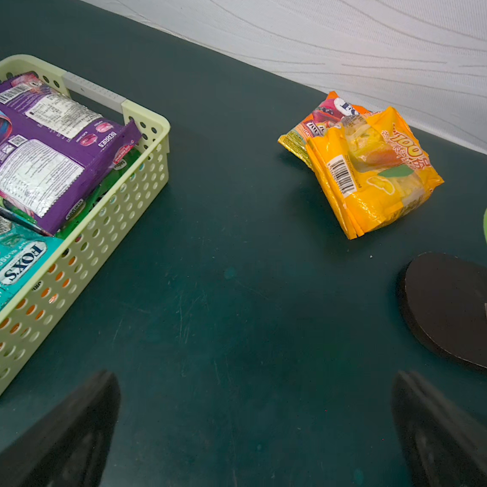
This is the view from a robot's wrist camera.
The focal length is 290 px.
Input: Is the yellow bag at pixel column 376, row 173 less than 19 centimetres away from the gripper tips or not? Reply YES or NO.
Output: NO
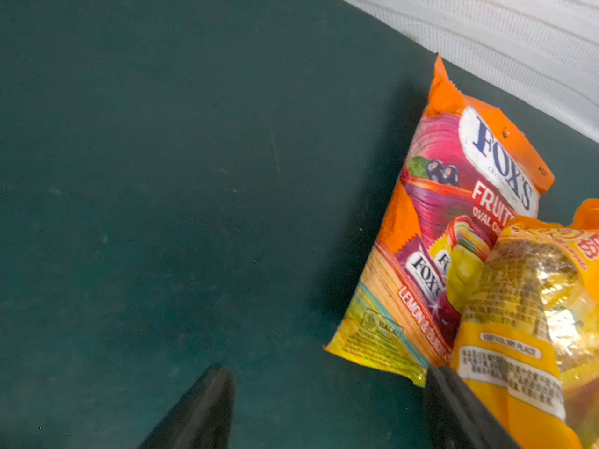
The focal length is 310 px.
Input: Is the yellow bag at pixel column 573, row 265 less than 5.7 centimetres away from the gripper tips or not? Reply YES or NO.
Output: NO
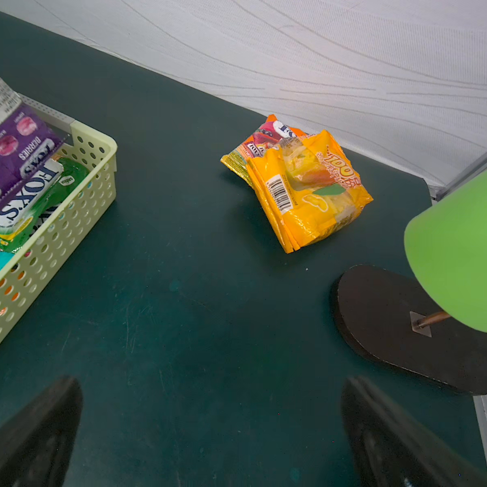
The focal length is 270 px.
Input: Is the yellow bag at pixel column 313, row 195 less than 80 centimetres away from the gripper tips or not? Reply YES or NO.
Output: YES
